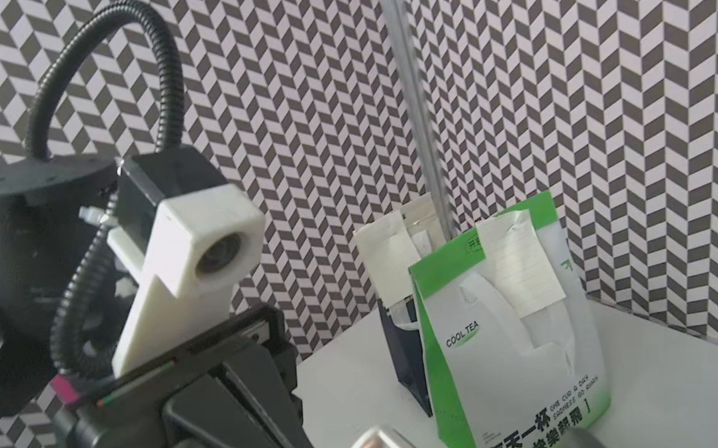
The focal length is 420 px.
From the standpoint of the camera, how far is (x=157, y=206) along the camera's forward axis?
136mm

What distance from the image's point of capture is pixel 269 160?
0.724 m

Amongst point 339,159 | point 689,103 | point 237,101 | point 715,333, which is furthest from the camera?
point 339,159

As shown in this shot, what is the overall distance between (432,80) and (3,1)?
25.51 inches

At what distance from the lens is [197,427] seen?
6.01 inches

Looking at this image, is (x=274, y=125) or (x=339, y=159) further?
(x=339, y=159)

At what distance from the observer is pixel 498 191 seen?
0.771 meters

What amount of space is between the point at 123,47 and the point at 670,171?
735mm

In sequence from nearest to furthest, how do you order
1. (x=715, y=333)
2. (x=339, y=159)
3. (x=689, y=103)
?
(x=689, y=103)
(x=715, y=333)
(x=339, y=159)

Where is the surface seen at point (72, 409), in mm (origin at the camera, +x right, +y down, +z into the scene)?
(-104, 63, 152)

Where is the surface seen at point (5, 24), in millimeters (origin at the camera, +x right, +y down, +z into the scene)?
(-443, -235, 511)

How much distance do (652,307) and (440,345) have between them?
38.6 cm

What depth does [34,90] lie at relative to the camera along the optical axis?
0.540 meters

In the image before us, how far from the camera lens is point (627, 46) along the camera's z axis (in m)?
0.493

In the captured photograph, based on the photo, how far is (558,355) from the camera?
1.487 feet

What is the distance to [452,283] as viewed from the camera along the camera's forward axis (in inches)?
16.95

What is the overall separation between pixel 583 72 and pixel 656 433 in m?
0.413

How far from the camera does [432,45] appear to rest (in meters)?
0.754

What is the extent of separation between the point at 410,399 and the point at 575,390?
0.763 ft

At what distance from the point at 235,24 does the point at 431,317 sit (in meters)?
0.518

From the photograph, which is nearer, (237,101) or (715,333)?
(715,333)

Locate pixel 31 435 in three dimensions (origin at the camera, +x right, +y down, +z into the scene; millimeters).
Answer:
(-478, 288, 608)

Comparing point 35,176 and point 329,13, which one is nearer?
point 35,176
